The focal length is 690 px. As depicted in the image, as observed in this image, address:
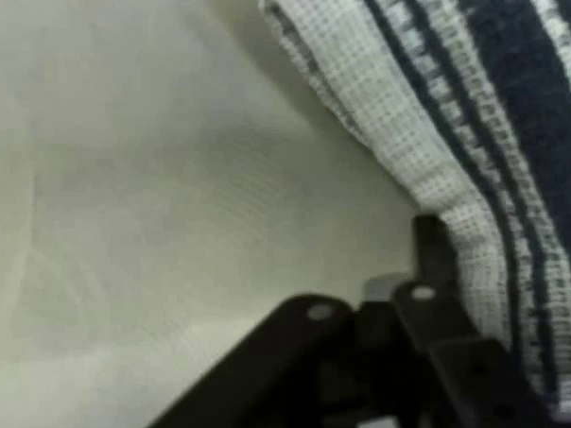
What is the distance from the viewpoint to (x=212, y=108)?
15.1 centimetres

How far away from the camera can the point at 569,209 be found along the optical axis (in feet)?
0.431

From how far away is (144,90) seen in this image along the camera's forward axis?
14.7cm

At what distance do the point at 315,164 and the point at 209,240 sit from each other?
0.029 m

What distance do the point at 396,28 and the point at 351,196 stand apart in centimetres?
4.9

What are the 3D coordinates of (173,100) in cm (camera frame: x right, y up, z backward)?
(-2.3, 2.4, -14.8)

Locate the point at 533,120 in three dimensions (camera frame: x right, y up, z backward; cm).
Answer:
(4.8, 1.8, -12.9)

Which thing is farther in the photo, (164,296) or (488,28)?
(164,296)

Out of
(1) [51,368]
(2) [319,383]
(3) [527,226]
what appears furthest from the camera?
(1) [51,368]

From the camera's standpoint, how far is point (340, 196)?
0.163 metres

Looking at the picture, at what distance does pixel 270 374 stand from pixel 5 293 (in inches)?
2.70

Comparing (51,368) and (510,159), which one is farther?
(51,368)

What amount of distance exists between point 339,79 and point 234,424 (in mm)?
67

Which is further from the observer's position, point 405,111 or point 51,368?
point 51,368

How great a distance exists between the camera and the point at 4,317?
0.149 m

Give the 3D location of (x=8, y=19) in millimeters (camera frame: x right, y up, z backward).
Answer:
(-50, 36, -137)

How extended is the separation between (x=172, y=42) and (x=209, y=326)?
6.3 cm

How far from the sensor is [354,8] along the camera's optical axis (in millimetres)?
125

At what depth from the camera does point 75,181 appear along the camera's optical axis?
14.7 cm

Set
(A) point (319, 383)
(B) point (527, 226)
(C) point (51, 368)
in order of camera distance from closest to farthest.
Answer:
(A) point (319, 383)
(B) point (527, 226)
(C) point (51, 368)

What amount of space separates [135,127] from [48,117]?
16 millimetres

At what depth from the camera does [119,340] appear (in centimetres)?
15.7

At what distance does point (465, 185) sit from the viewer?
13.4cm
